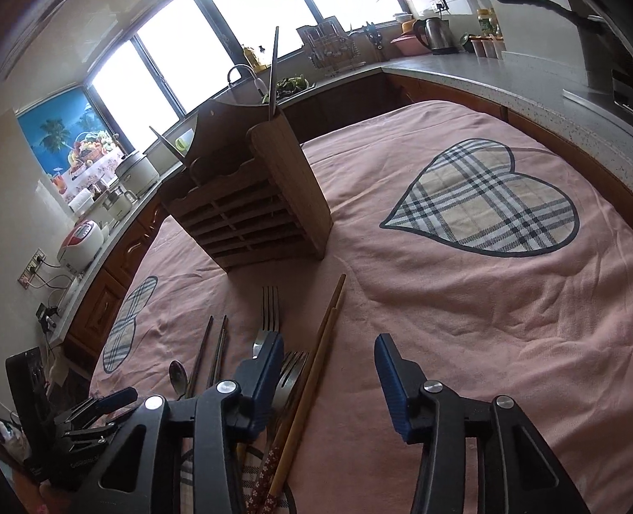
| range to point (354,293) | 20.0 cm. |
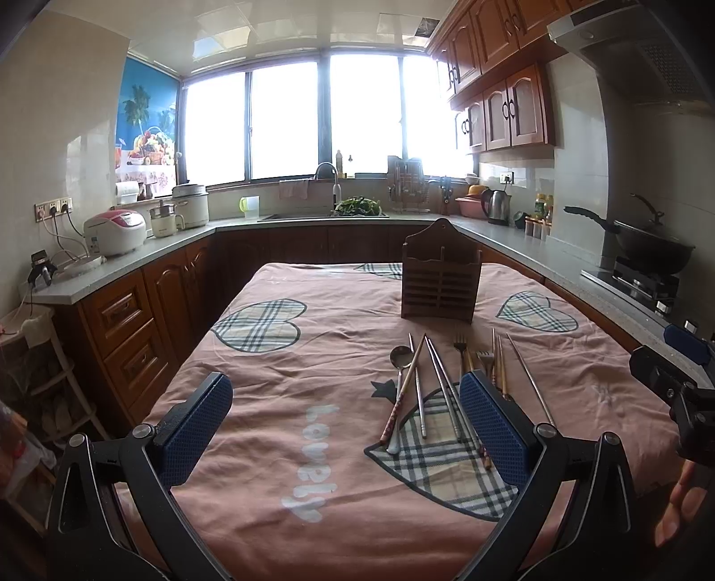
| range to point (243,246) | 160.2 cm. |
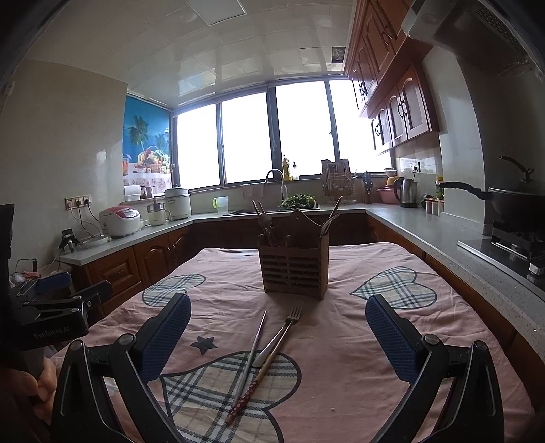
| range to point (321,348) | 27.9 cm. |
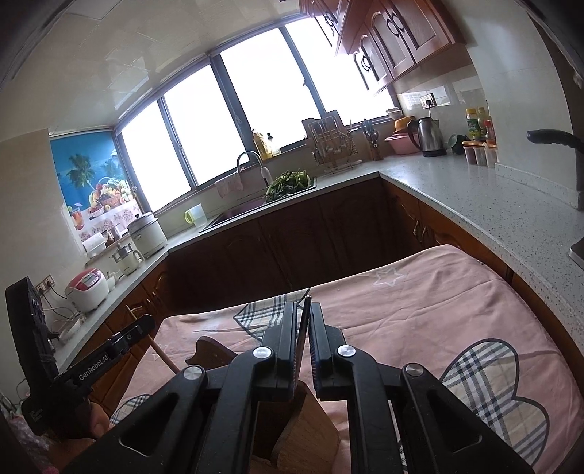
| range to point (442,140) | 94.0 cm. |
